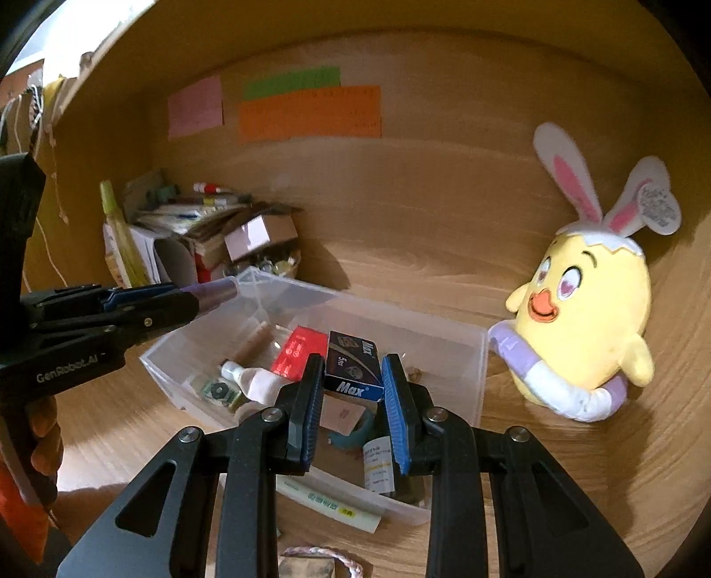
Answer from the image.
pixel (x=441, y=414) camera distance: 0.076 metres
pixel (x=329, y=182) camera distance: 0.323 metres
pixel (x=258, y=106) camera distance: 0.289 metres
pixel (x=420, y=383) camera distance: 0.257 metres
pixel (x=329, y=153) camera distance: 0.302 metres
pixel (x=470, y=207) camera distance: 0.277 metres
